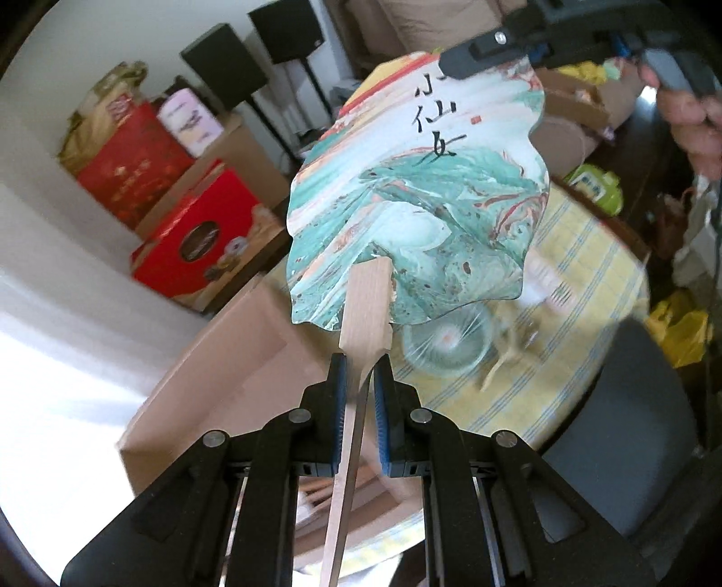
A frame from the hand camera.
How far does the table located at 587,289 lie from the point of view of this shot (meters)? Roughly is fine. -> around 0.28m
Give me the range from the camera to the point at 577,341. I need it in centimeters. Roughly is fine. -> around 26cm
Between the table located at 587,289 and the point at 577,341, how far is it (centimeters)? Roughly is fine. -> around 8cm
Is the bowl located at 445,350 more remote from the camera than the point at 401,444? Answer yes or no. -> yes
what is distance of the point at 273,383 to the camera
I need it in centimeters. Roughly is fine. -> around 32cm
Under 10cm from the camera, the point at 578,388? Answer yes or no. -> no
